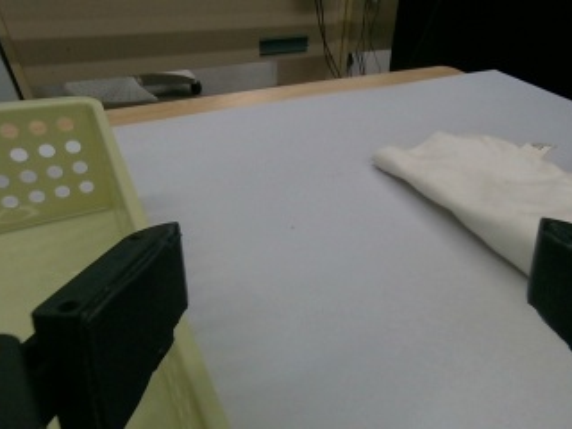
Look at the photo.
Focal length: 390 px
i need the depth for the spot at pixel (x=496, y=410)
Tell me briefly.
The spot at pixel (x=496, y=410) sits about 18.2 cm away.
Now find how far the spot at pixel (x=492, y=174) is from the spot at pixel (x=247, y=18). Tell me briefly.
It comes to 130.8 cm.
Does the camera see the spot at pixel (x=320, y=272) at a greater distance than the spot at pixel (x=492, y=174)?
no
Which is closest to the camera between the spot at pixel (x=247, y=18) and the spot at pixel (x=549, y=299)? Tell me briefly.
Going with the spot at pixel (x=549, y=299).
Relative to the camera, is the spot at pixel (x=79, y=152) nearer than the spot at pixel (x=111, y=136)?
no
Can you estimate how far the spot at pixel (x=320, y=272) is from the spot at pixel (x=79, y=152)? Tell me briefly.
Estimated: 18.0 cm.
